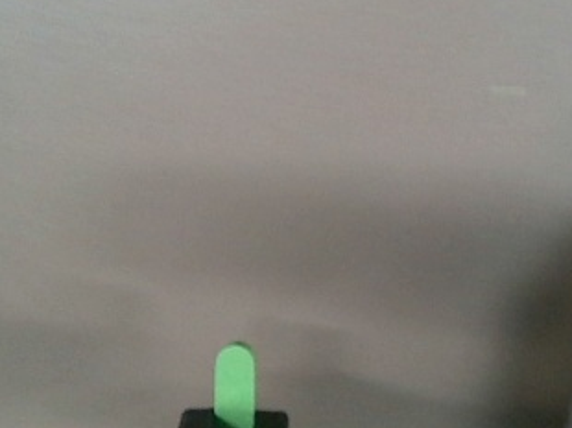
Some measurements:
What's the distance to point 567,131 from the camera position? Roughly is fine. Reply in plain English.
That's 20 cm.
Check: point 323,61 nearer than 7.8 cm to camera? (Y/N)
N.
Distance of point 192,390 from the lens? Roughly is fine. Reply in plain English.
It's 21 cm away.
